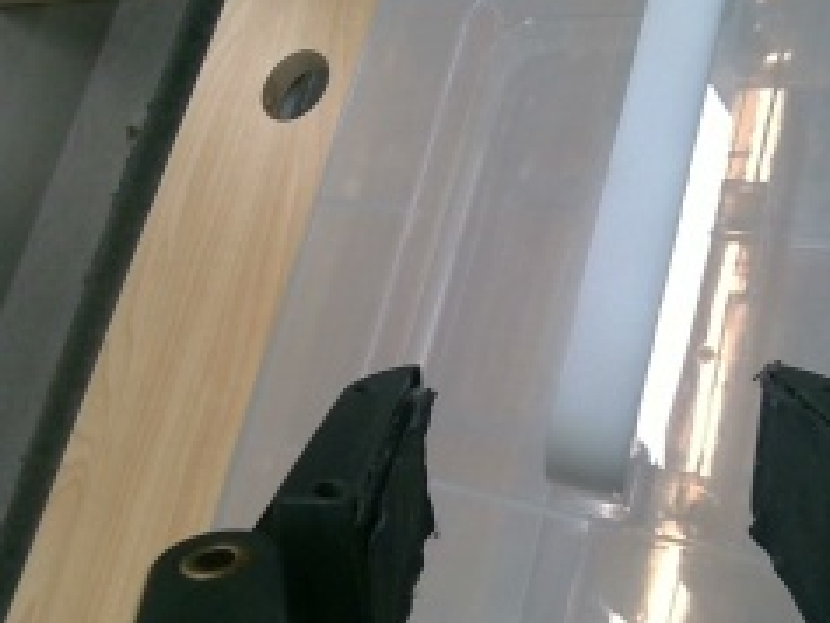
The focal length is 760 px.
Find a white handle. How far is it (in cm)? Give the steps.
Pixel: (632, 292)
Opposite edges: (597, 213), (672, 229)
Size in pixels = sqrt((672 - 597)^2 + (229 - 213)^2) = 77 px
True size ≈ 1.1 cm
Distance = focal length * true size / size in pixels = 760 * 1.1 / 77 = 10.9 cm
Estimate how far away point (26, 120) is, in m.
1.565
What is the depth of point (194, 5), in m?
1.465
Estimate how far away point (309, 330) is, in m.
0.406
